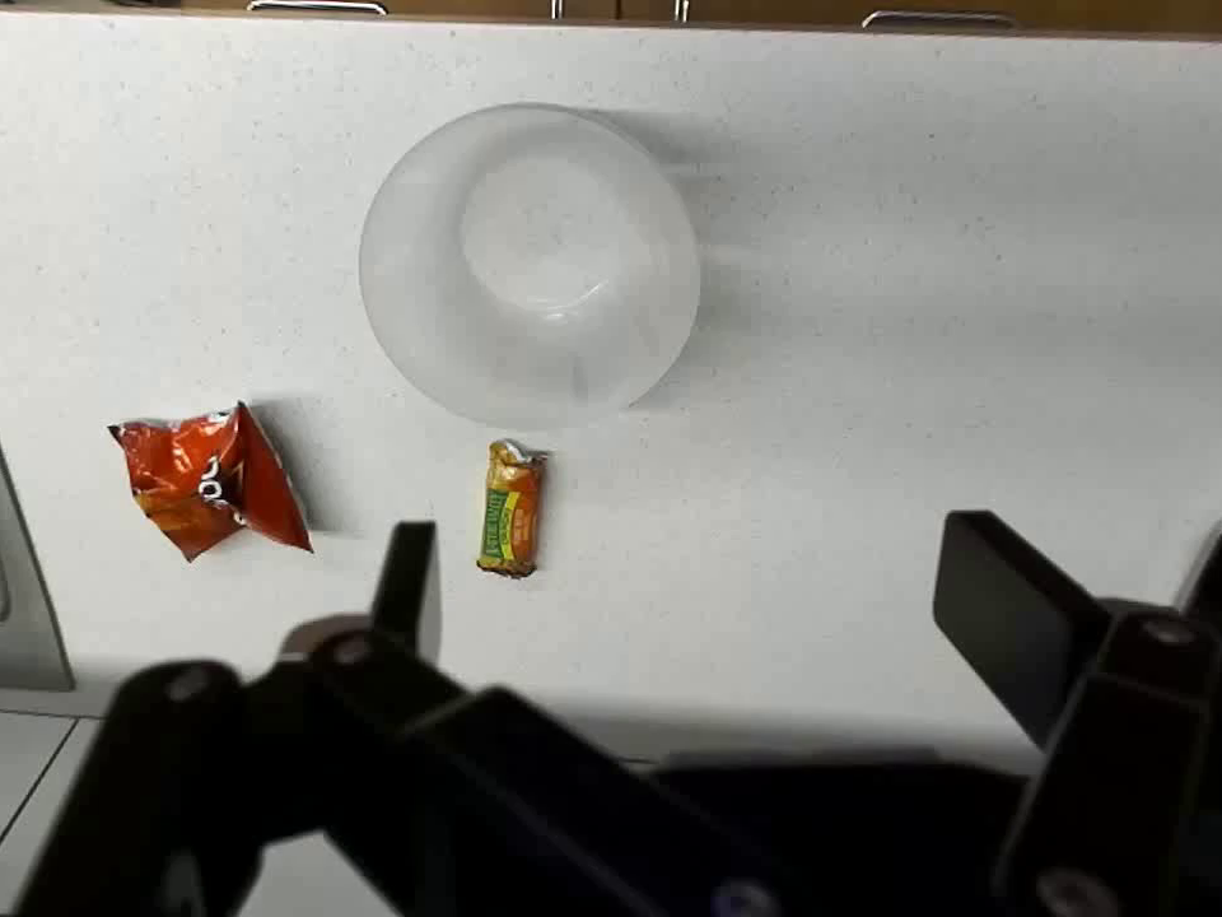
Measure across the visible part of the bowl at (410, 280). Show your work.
True size ≈ 19.9 cm
Edge pixels: (359, 268), (702, 268)
Size in the image = 702 − 359 = 343 px
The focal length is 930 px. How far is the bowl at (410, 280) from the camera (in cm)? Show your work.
Depth = focal length × true size ÷ size in the image = 930 × 19.9 ÷ 343 = 54.0 cm
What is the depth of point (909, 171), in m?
0.562
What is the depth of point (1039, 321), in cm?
60.0
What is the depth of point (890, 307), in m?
0.607
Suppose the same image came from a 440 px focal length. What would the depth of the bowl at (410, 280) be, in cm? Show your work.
Depth = focal length × true size ÷ size in the image = 440 × 19.9 ÷ 343 = 25.5 cm
